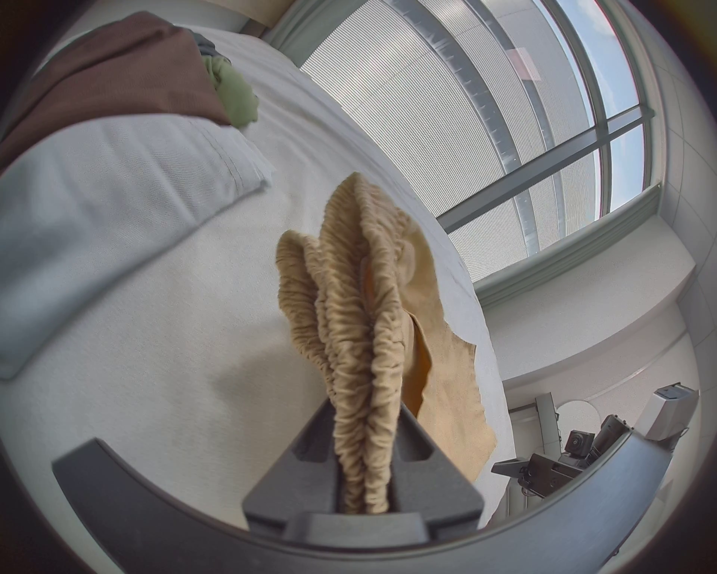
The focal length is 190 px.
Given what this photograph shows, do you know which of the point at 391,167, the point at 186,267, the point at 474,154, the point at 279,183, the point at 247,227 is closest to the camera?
the point at 186,267

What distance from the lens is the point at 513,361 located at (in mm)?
1408

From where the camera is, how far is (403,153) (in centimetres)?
103.8

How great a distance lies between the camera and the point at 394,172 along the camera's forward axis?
0.814m

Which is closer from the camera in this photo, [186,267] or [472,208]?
[186,267]

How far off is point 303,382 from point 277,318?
0.048m

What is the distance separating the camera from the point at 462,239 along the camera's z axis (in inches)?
54.33

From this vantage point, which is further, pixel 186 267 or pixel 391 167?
pixel 391 167

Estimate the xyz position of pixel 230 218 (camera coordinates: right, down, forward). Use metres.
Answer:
(-0.098, -0.052, 0.127)

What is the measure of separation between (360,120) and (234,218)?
1.178 metres

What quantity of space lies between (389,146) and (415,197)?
411 mm

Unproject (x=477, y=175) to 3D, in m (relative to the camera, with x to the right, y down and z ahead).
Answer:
(0.830, -0.772, 1.093)

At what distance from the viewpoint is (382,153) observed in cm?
86.7

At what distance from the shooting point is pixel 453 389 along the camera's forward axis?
26.8 cm

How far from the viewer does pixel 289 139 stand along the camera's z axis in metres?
0.231

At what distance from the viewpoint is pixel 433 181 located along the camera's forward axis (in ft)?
3.831

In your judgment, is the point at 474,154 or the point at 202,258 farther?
the point at 474,154

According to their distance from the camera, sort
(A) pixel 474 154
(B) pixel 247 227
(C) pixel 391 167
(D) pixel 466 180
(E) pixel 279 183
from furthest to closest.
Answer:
(D) pixel 466 180 → (A) pixel 474 154 → (C) pixel 391 167 → (E) pixel 279 183 → (B) pixel 247 227

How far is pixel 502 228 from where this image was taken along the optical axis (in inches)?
49.52

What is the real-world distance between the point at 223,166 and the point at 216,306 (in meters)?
0.100

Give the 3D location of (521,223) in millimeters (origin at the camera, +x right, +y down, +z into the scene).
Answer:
(1282, -498, 1187)

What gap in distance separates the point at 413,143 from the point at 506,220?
90.1 centimetres

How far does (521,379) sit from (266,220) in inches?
88.47
